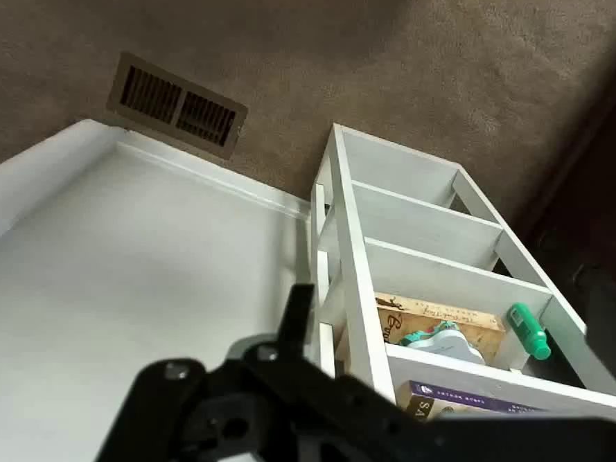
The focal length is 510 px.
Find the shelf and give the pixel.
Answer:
(364, 298)

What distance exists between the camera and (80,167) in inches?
27.69

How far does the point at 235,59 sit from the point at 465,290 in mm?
512

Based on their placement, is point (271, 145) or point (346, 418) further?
point (271, 145)

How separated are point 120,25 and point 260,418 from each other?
79.7cm

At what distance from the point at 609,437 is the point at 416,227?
546 mm

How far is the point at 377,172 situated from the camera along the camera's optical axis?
80.1 cm

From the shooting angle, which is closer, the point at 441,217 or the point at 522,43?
the point at 441,217

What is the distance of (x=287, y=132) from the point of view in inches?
33.07

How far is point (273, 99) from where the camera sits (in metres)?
0.819

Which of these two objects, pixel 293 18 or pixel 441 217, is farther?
pixel 293 18

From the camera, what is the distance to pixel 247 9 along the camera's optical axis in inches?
30.25

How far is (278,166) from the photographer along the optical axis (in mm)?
865

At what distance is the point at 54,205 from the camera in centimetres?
62.2

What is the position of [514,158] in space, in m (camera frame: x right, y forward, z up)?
(0.355, 0.847, 0.125)

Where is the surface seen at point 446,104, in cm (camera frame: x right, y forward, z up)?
(22.6, 81.4, 20.6)

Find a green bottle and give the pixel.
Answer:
(527, 330)

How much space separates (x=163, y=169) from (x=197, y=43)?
197mm

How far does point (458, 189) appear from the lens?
785 mm
